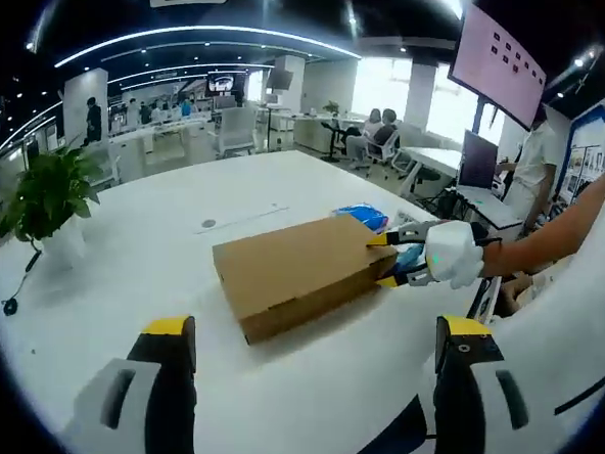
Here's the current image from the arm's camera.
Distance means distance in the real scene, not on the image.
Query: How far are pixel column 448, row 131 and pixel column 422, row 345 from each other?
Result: 477.1 centimetres
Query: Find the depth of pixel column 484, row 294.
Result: 45.9 centimetres
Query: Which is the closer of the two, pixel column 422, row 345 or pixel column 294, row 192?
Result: Pixel column 422, row 345
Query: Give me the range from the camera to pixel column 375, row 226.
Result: 52.9 centimetres
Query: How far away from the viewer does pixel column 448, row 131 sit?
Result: 344.2 centimetres
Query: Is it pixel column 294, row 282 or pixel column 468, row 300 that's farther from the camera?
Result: Pixel column 468, row 300
